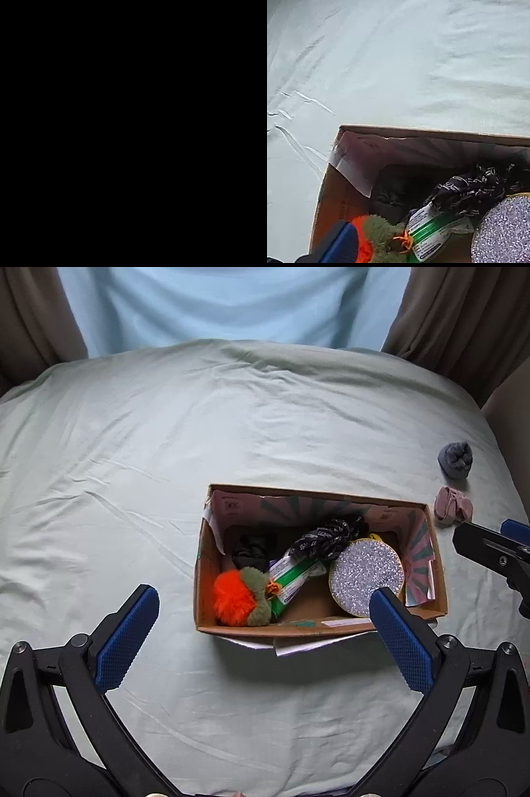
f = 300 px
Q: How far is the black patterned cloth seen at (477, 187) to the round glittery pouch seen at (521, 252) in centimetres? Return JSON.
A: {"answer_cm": 7.7}
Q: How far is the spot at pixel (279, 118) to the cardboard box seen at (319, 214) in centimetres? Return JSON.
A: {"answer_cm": 32.1}
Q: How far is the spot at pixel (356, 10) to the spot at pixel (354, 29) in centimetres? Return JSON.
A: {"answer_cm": 6.4}
